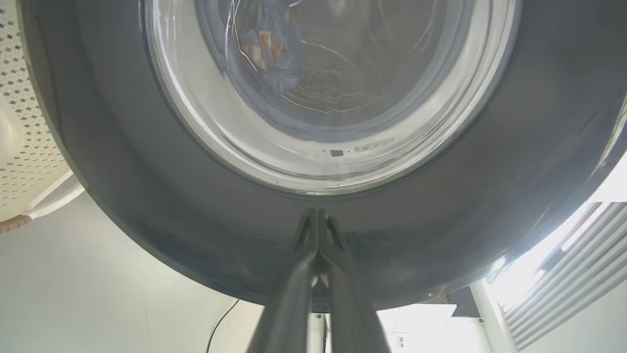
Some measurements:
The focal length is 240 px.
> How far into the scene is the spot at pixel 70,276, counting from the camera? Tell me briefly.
The spot at pixel 70,276 sits 0.385 m from the camera.
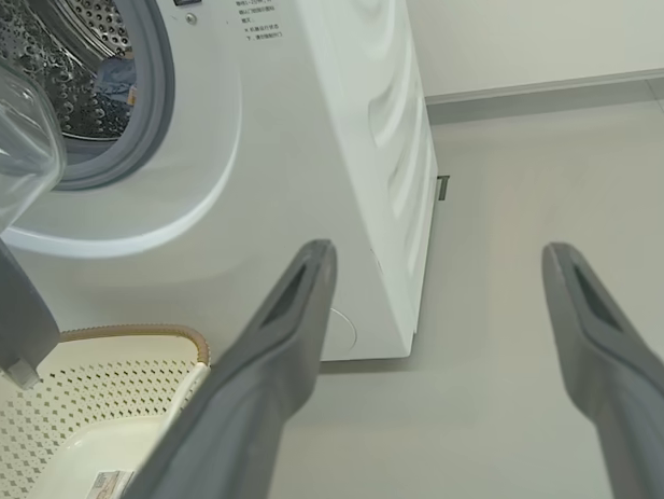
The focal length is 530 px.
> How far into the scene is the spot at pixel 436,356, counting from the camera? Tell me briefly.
The spot at pixel 436,356 sits 0.667 m from the camera.
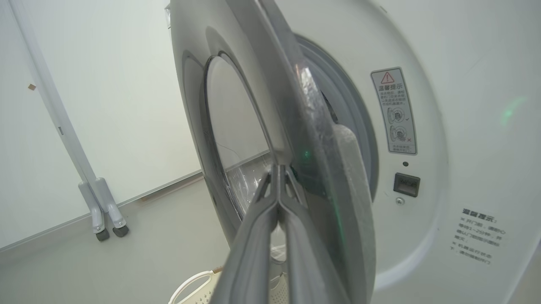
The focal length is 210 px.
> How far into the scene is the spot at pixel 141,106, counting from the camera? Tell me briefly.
The spot at pixel 141,106 sits 1.077 m from the camera.
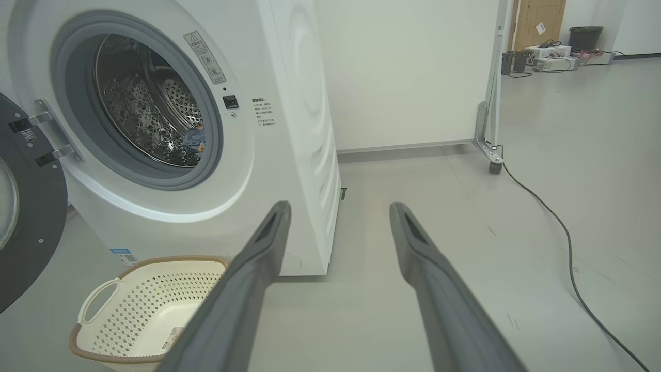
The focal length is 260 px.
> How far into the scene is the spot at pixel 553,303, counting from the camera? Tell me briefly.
The spot at pixel 553,303 sits 0.529 m from the camera.
